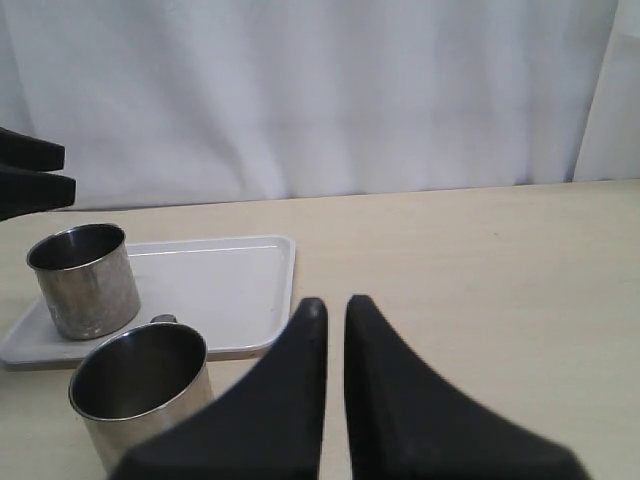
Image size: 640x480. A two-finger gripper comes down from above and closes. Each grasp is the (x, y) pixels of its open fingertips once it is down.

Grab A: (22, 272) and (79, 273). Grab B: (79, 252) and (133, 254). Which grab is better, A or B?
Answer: A

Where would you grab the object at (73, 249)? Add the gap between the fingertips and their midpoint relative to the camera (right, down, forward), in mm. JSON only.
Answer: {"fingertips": [[30, 276], [127, 248]], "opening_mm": 90, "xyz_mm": [-239, 42, 498]}

